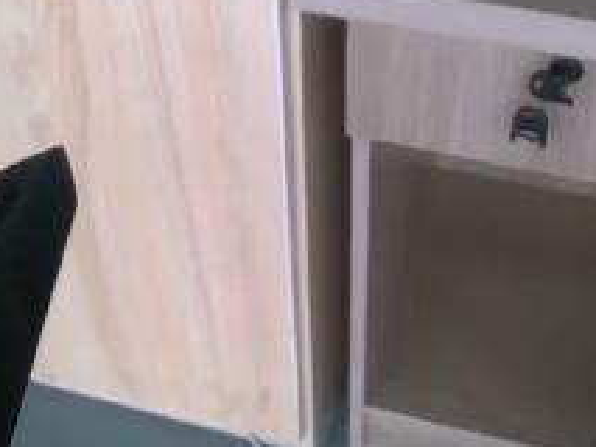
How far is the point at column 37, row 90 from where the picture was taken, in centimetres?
70.4
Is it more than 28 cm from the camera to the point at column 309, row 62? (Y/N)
Y.
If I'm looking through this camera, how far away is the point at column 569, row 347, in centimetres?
102.9
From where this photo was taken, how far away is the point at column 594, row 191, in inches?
45.1
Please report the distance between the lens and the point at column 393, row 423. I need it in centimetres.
100.8
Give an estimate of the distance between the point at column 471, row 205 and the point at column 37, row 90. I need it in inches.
24.2
